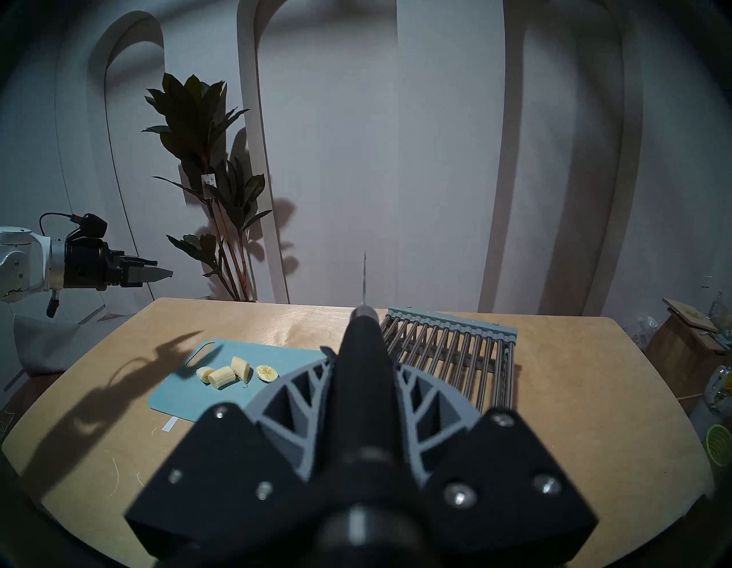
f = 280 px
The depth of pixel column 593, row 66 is 113.4 centimeters.
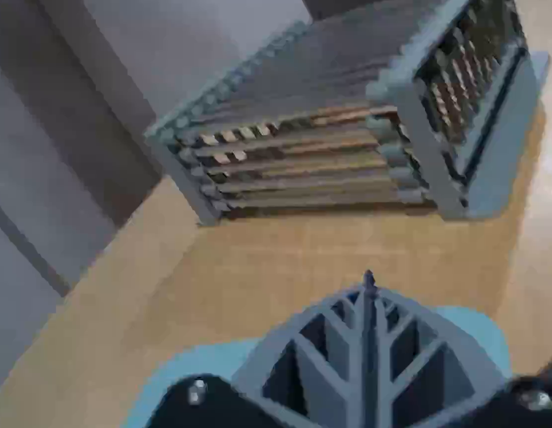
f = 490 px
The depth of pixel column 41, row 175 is 172.5 centimeters.
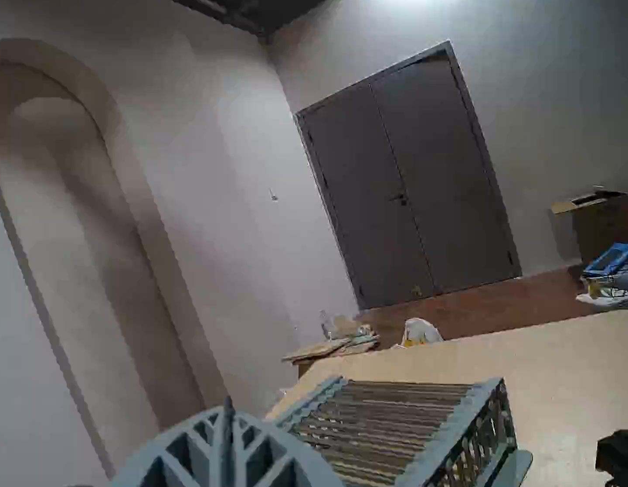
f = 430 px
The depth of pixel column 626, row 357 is 56.0 centimeters.
